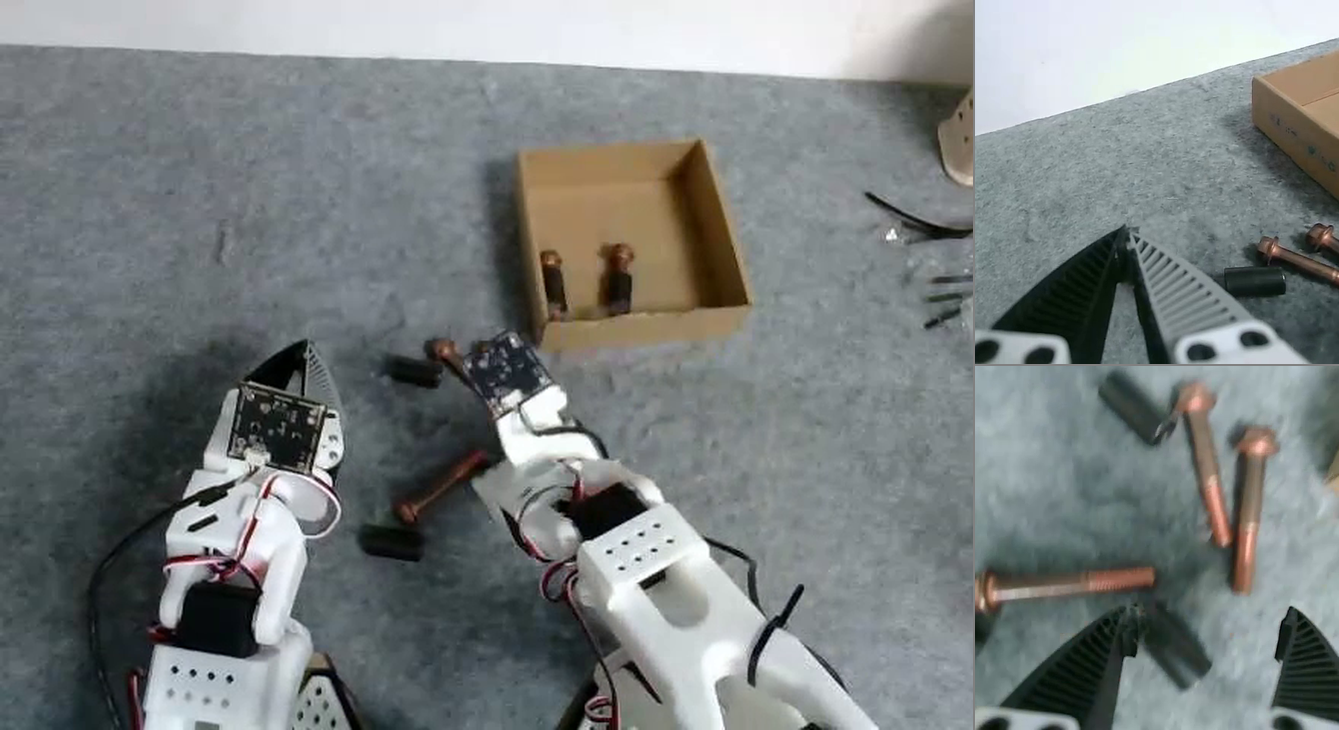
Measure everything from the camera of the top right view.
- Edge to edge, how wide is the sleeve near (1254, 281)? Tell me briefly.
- Around 1.7 centimeters, I'd say.
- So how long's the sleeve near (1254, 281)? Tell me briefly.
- close to 3.4 centimeters
